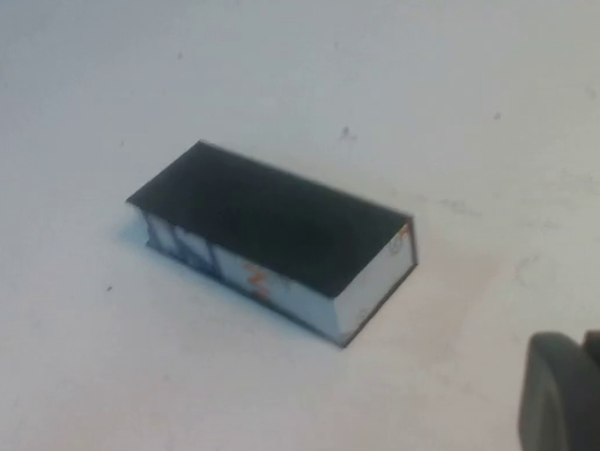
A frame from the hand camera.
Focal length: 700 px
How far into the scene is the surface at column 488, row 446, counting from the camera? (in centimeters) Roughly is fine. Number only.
31

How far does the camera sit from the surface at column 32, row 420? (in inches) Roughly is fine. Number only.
15

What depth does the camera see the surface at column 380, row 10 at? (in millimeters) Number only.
603

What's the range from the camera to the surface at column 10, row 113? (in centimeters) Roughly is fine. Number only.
63

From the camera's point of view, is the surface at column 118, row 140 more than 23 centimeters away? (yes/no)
Yes

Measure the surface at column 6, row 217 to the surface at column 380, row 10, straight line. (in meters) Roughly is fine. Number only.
0.34

